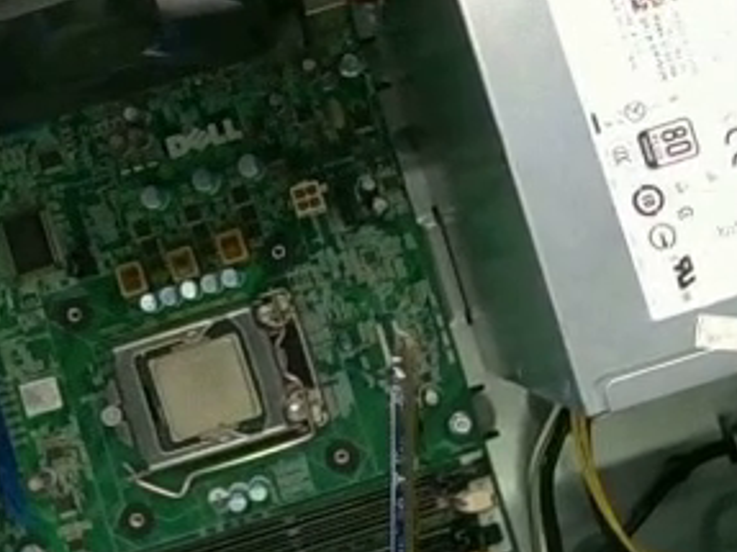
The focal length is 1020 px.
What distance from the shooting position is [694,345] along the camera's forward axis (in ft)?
0.718

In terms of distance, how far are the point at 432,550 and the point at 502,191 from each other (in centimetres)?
15.4

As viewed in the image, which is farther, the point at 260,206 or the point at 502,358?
the point at 260,206

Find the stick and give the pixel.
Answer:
[404, 499]

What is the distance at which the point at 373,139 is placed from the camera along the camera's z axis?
14.20 inches

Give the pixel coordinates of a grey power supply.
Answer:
[679,137]

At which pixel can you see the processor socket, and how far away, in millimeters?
(204, 391), 350 millimeters

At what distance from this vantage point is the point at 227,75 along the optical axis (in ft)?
1.176

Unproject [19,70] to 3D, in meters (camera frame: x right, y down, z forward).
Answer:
(-0.089, -0.052, 0.256)

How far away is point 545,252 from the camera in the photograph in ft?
0.717

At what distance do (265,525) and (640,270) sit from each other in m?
0.182

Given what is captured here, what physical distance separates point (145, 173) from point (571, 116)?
183 mm

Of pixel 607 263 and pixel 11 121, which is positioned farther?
pixel 11 121

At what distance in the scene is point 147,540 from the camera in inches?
13.85

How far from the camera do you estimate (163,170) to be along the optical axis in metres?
0.357

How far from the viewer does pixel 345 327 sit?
35.8cm

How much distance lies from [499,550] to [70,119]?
21.3 centimetres

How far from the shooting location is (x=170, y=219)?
0.356 m

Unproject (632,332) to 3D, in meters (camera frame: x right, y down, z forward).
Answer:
(0.056, 0.012, 0.218)

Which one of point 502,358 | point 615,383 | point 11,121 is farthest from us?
point 502,358
